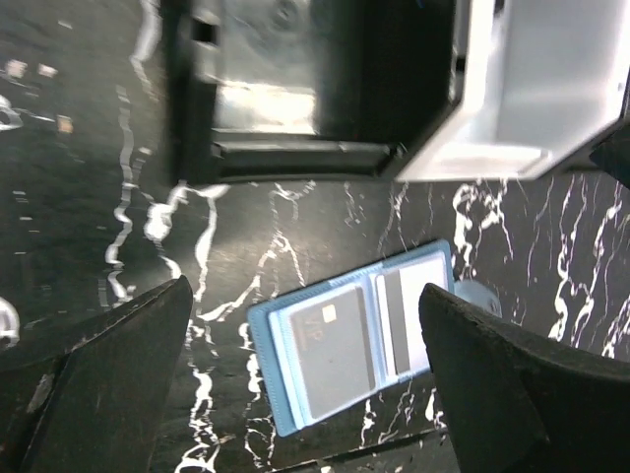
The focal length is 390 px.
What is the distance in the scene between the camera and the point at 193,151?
16.4cm

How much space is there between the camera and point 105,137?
19.1cm

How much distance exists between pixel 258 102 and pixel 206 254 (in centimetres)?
9.1

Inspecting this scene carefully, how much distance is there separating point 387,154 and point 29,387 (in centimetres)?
18.3

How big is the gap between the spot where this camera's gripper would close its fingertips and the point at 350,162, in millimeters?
85

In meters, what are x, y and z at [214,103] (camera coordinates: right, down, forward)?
(-0.034, -0.049, 0.140)

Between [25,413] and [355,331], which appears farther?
[355,331]

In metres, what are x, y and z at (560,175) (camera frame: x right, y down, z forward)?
(0.219, -0.055, 0.332)

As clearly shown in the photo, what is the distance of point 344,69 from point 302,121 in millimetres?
41

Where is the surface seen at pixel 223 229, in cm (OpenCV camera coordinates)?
(-4.9, -0.6, 22.5)

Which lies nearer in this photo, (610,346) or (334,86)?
(334,86)

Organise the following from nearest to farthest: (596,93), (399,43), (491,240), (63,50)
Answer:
(63,50) < (399,43) < (596,93) < (491,240)

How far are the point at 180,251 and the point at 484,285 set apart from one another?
24.6 centimetres

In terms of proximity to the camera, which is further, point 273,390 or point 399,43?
point 273,390

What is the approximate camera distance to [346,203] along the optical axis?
0.832 feet

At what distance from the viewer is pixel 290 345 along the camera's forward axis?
249 mm

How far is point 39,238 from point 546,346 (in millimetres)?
215

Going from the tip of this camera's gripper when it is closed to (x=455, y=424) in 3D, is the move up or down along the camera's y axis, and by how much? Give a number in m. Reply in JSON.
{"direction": "down", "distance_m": 0.035}

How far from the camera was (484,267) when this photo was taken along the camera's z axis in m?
0.319

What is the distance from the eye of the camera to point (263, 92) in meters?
0.214

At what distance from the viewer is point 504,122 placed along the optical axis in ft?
0.926

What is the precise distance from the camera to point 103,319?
0.100 metres

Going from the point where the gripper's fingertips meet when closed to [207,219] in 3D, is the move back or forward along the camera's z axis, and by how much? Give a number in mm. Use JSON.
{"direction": "forward", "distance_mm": 71}

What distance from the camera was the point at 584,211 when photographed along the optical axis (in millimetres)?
355

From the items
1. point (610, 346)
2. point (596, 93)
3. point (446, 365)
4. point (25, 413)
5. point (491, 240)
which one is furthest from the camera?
point (610, 346)

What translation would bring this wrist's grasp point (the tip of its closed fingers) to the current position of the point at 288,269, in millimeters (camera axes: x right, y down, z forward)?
(-10, 0, 98)

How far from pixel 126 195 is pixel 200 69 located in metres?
0.098
